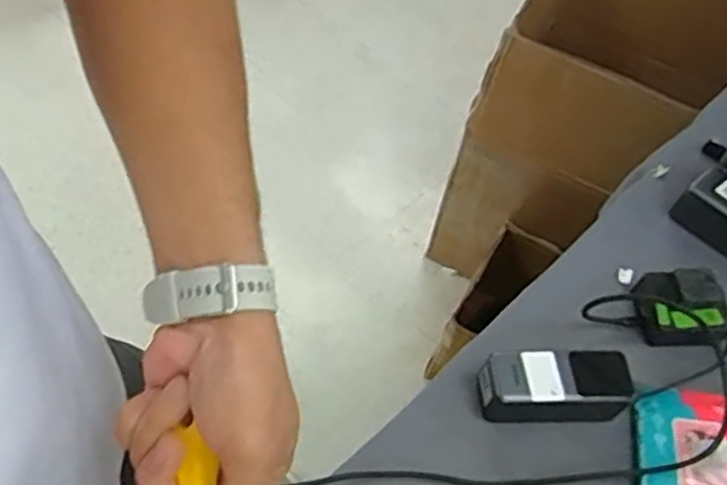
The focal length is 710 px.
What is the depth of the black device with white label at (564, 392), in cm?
66.6
